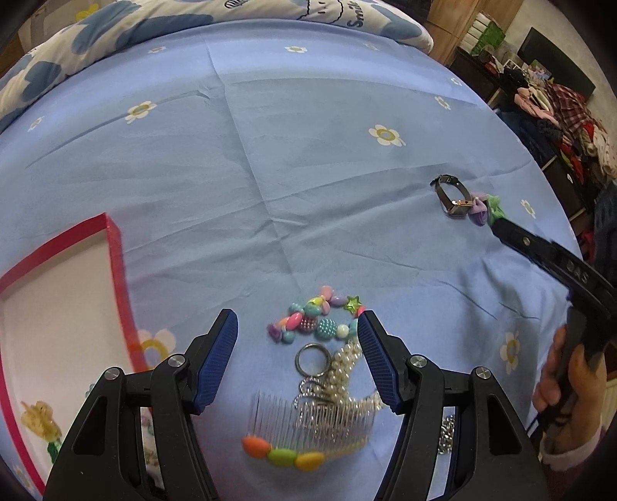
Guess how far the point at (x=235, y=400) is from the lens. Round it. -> 0.13 m.
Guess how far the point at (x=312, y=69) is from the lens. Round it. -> 0.32 m.
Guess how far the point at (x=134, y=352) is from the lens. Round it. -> 0.12 m.
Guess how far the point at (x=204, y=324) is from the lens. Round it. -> 0.15 m.
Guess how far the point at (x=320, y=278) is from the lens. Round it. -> 0.18 m.
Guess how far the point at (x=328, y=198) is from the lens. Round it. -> 0.21 m.
